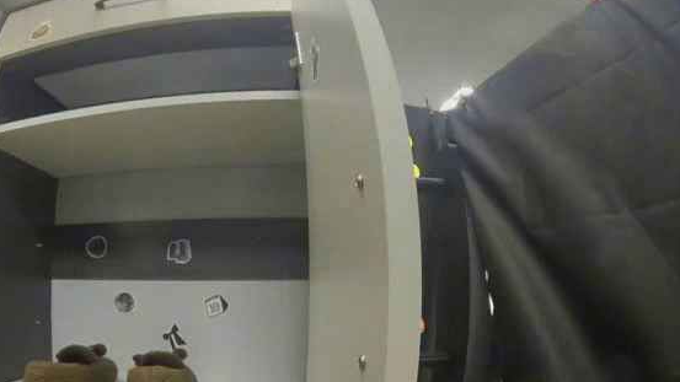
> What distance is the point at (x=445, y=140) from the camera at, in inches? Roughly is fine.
57 inches
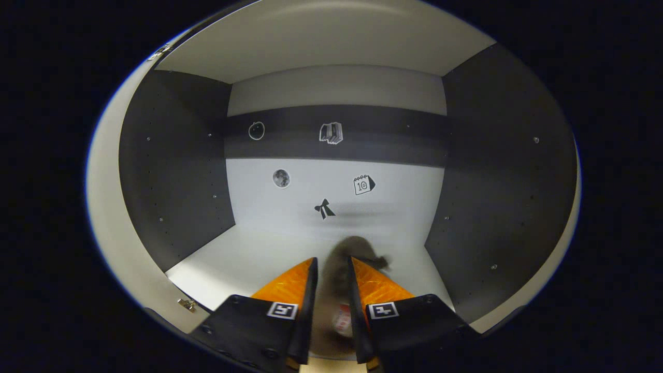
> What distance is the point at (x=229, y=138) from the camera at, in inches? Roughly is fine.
12 inches
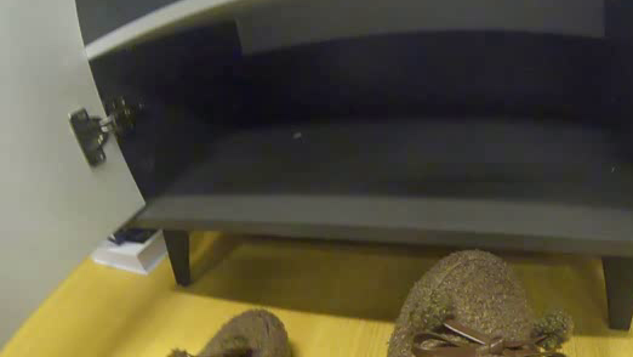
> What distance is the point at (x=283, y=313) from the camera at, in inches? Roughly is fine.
13 inches
